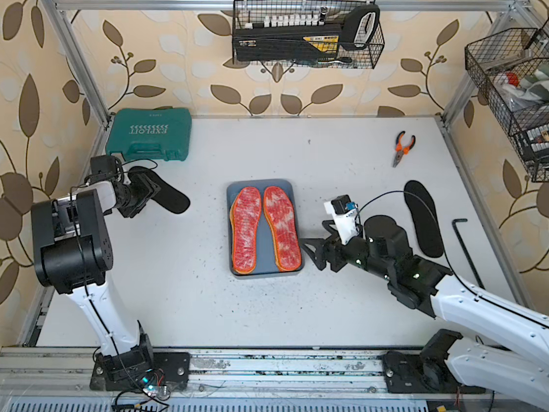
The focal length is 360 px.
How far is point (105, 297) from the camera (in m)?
0.564
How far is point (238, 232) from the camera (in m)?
0.931
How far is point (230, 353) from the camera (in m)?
0.787
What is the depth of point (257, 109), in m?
1.239
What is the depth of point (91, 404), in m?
0.722
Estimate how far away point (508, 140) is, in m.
0.761
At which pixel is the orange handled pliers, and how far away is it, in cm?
(400, 149), 113.1 cm
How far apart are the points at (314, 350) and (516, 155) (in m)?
0.591
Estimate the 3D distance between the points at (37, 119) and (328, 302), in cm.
84.8
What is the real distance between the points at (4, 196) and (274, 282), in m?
0.644
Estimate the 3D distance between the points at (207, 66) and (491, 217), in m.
0.948
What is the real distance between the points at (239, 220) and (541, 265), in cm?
74.5
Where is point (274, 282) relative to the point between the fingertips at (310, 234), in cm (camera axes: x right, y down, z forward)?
-7.5, 13.3, 7.1
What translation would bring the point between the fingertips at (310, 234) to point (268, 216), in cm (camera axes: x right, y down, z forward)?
-8.6, -1.4, 15.6
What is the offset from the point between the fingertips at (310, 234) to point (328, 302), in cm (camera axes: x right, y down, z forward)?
4.9, 16.9, 4.1
